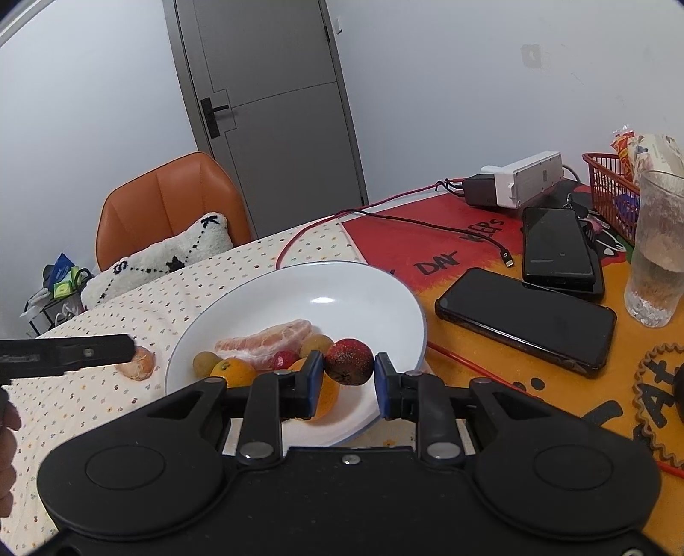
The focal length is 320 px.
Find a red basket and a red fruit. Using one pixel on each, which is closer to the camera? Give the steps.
Red basket: at (614, 196), depth ≈ 32.4 cm
Red fruit: at (347, 358), depth ≈ 13.5 cm
Compare the depths: 13.5 < 32.4
Closer: red fruit
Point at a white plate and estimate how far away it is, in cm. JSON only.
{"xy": [347, 300], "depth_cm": 28.7}
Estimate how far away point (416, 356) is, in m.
0.19
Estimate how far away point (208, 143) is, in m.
1.52
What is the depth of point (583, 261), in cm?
25.7
